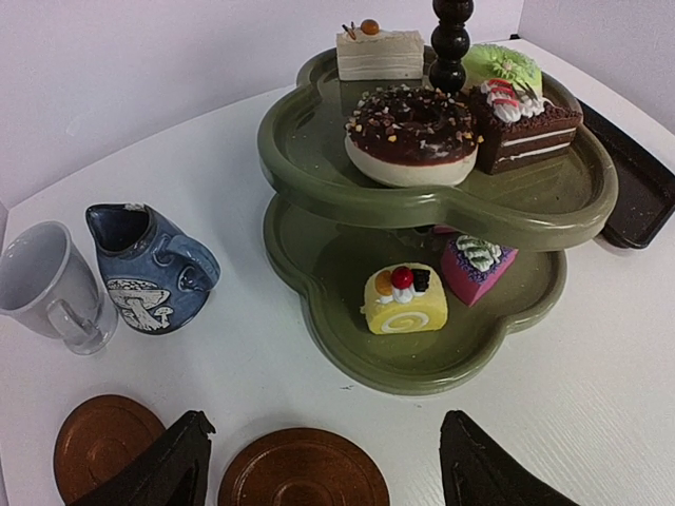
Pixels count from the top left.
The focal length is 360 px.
which nearer the yellow roll @ (x=406, y=300) or the surface at (x=425, y=98):
the surface at (x=425, y=98)
viewer distance to the surface at (x=54, y=170):
42 cm
depth to the chocolate donut @ (x=411, y=132):
15 cm
the surface at (x=605, y=256) z distance from camera:
30 cm
depth reading for the surface at (x=259, y=244):
33 cm
the surface at (x=113, y=391) z distance from camera:
24 cm
